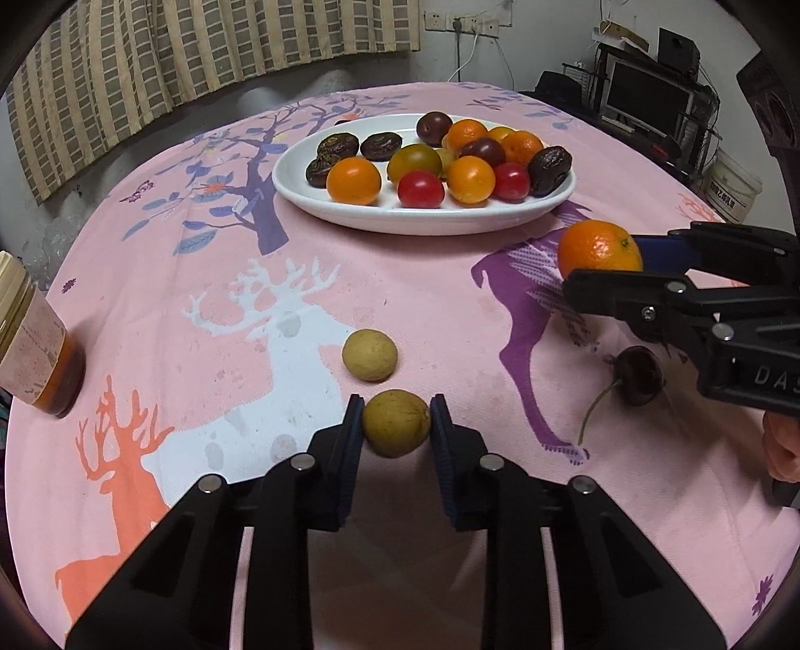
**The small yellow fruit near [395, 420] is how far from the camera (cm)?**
~10.4cm

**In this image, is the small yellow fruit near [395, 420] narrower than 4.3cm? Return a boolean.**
true

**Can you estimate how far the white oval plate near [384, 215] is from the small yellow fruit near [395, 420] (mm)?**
~105mm

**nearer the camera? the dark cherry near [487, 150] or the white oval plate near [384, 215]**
the white oval plate

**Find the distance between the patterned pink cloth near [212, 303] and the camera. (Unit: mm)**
~170mm

